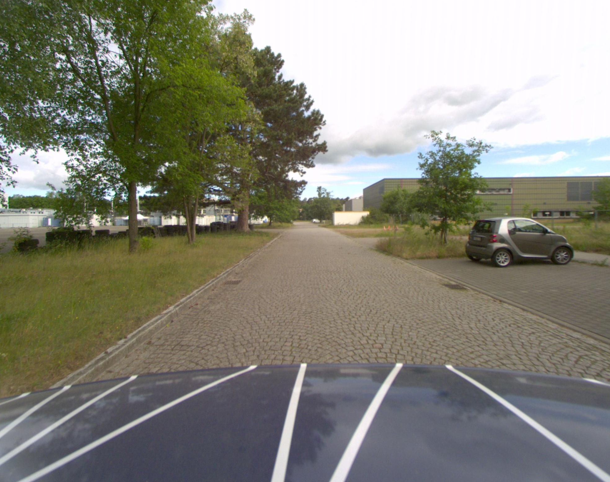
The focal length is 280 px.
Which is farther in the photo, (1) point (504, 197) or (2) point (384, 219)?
(1) point (504, 197)

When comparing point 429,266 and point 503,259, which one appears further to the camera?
point 429,266

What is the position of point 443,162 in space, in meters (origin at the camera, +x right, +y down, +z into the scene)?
(6.42, -3.63, 12.90)

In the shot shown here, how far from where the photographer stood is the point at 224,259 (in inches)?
413

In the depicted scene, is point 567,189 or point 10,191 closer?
point 10,191

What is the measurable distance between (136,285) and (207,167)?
399 inches

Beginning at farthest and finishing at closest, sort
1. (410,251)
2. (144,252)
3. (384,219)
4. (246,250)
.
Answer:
(384,219) > (246,250) > (410,251) > (144,252)

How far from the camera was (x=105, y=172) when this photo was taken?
10598mm

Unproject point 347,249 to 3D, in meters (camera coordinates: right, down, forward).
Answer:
(2.34, 0.45, 15.51)

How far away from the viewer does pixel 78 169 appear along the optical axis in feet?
34.7

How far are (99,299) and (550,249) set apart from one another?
38.9 ft

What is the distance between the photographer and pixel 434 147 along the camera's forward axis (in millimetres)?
12470

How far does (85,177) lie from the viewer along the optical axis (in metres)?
11.2

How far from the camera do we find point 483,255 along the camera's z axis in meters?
9.22

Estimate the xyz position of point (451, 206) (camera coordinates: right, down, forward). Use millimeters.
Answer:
(6413, -1527, 12338)

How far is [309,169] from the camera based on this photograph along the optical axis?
2629 centimetres

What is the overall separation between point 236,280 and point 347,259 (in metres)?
5.25

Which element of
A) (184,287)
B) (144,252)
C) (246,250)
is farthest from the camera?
(246,250)

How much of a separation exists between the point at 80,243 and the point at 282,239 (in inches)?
550

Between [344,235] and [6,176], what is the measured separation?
75.3ft

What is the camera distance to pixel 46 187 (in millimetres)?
11594

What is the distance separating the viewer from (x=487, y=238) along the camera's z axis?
908 cm

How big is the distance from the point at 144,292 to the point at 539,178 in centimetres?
8193
